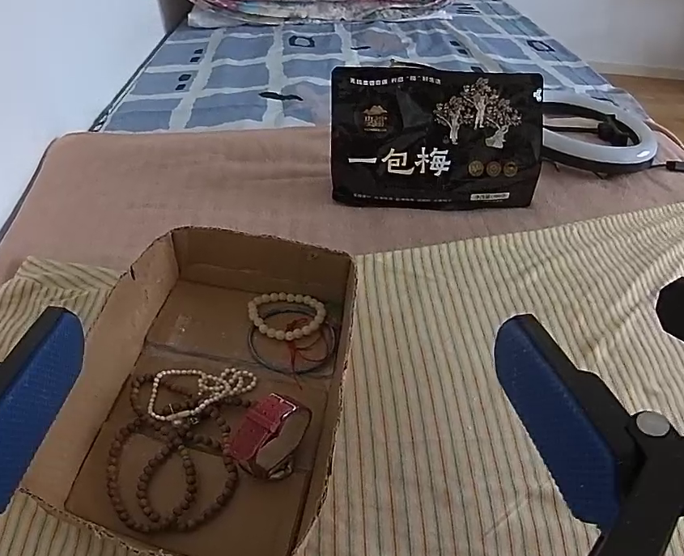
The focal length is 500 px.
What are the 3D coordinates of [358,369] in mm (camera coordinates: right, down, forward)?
(14, 73, 394)

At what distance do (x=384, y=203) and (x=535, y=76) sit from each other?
219 mm

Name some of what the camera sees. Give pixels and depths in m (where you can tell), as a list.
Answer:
- red-strapped watch (269, 428): 0.289 m
- shallow cardboard box (154, 278): 0.401 m
- black snack bag (437, 140): 0.515 m
- striped cloth (444, 392): 0.375 m
- cream bead bracelet (286, 315)
- white bead string (201, 392)

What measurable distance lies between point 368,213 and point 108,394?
0.328 meters

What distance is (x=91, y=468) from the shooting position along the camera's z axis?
30.3cm

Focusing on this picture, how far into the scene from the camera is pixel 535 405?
3.88 inches

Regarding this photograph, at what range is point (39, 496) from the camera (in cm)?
24.7

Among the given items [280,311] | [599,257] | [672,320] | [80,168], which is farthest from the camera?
[80,168]

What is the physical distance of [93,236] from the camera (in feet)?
1.603

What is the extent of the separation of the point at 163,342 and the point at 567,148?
52.5cm

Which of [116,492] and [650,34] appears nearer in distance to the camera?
[116,492]

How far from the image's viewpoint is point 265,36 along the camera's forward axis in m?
1.043

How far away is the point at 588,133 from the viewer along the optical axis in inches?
26.98

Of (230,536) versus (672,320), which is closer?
(672,320)

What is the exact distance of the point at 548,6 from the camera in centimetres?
156.9

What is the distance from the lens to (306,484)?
31.6 cm

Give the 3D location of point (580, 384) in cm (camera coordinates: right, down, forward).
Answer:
(4.7, 2.3, 8.9)

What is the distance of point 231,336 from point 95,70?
61.1 cm
